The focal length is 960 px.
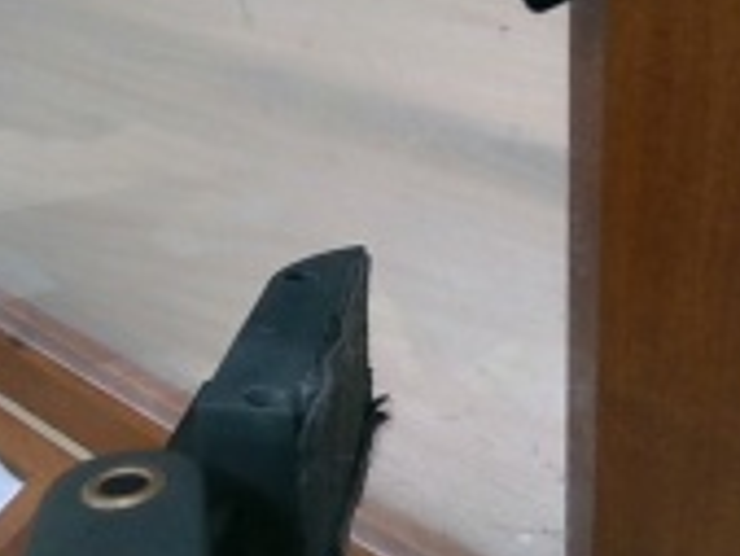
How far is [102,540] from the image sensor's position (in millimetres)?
62

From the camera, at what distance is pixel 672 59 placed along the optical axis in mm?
62

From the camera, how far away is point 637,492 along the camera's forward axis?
83 millimetres

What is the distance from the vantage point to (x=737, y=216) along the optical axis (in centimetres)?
6.4

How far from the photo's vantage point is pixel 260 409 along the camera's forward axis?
7.0 centimetres

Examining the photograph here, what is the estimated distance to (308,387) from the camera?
0.239 ft

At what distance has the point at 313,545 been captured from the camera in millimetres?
75

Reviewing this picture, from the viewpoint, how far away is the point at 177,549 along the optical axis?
0.061 m

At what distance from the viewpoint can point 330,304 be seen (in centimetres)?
8.5
